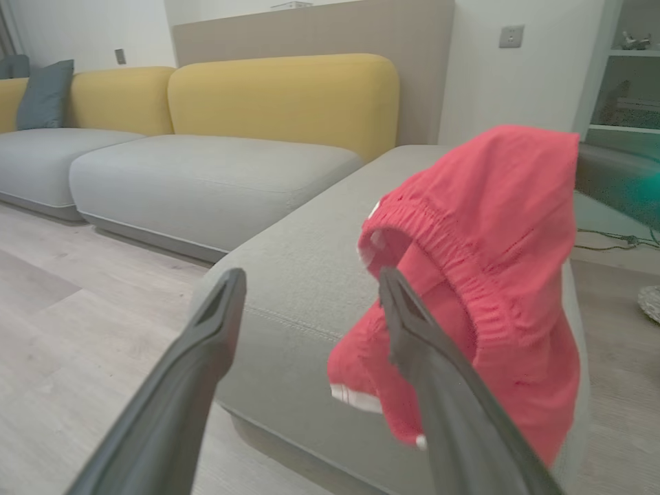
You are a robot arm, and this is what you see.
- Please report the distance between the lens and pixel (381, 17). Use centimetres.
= 138.0
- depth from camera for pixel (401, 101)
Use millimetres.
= 1463
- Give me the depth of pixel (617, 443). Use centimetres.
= 64.0
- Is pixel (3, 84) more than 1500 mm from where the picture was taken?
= yes
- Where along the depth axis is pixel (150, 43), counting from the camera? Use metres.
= 2.155
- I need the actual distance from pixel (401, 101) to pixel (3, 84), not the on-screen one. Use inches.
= 103.0
